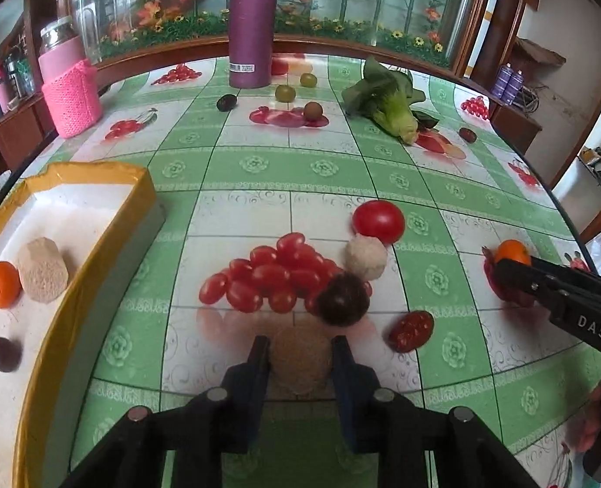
the yellow-rimmed white tray at column 99, row 254 / the dark red fruit at column 411, row 331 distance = 15.8 cm
distance between the red tomato at column 378, row 222 and the dark plum at column 342, row 299 = 5.6 cm
depth to the yellow-rimmed white tray at column 99, row 254 = 10.0 cm
lens-to-dark red fruit at column 411, row 331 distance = 12.3 cm
camera depth of point column 504, row 363 = 12.7 cm
Euclidean point column 504, row 363–point column 388, row 330 = 9.5 cm
the dark plum at column 342, row 299 camera distance = 12.4 cm
deeper of point column 200, row 228 and point column 244, row 135 = Point column 244, row 135
